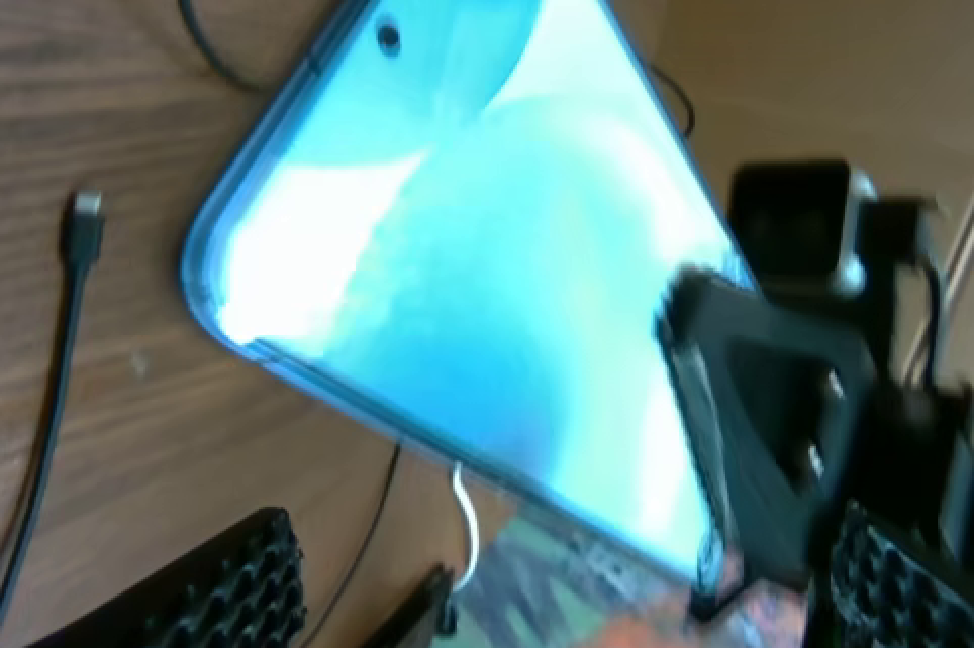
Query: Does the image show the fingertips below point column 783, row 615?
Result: no
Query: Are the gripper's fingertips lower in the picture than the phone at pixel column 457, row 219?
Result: yes
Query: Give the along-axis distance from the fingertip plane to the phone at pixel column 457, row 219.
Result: 0.8 cm
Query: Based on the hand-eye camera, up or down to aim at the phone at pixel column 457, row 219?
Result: up
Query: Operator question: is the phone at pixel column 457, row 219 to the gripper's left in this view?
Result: yes
